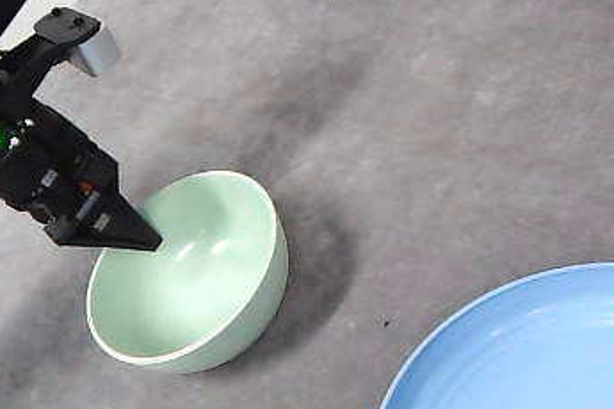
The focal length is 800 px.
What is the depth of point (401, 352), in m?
0.438
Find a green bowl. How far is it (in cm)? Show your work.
Pixel: (193, 274)
Opposite edges: (124, 361), (266, 192)
Apparent span = √((266 − 124)² + (361 − 192)²) = 221 px
True span ≈ 13.2 cm
Distance from the camera = focal length × true span ÷ apparent span = 800 × 13.2 ÷ 221 = 47.8 cm
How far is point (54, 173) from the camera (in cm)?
44.3
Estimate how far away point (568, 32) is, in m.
0.505
